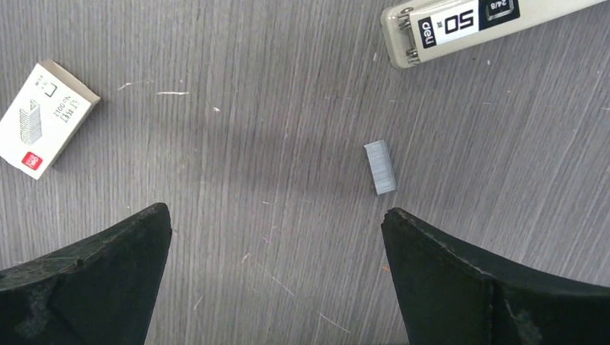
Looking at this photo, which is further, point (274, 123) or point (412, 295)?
point (274, 123)

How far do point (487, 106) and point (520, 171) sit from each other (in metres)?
0.049

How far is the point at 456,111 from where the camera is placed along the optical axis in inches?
8.45

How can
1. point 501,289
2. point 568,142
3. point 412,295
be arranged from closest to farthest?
point 501,289, point 412,295, point 568,142

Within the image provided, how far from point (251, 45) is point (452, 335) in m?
0.160

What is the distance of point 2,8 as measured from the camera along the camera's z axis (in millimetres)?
172

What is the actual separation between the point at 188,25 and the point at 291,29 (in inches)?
2.11

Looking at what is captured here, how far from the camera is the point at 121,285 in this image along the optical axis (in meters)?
0.101

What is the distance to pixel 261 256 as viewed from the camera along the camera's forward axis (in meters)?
0.234

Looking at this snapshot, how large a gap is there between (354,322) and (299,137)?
13.9 cm

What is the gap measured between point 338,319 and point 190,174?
0.471 feet

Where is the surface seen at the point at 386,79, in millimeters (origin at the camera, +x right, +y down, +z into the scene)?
(45, -51, 205)

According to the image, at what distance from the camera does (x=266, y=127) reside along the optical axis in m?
0.207

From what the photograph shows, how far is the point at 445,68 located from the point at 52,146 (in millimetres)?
215

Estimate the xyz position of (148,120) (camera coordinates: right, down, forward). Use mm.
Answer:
(-88, -29, 198)

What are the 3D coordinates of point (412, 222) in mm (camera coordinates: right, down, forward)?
(35, 16, 122)

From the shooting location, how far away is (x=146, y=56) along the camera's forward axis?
187mm

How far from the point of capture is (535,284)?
71 millimetres

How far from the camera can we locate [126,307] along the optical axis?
105mm

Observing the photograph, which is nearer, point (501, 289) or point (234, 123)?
point (501, 289)

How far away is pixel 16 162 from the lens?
0.594ft

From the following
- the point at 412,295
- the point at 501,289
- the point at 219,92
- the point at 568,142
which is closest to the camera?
the point at 501,289

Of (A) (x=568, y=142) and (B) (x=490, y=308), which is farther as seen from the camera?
(A) (x=568, y=142)
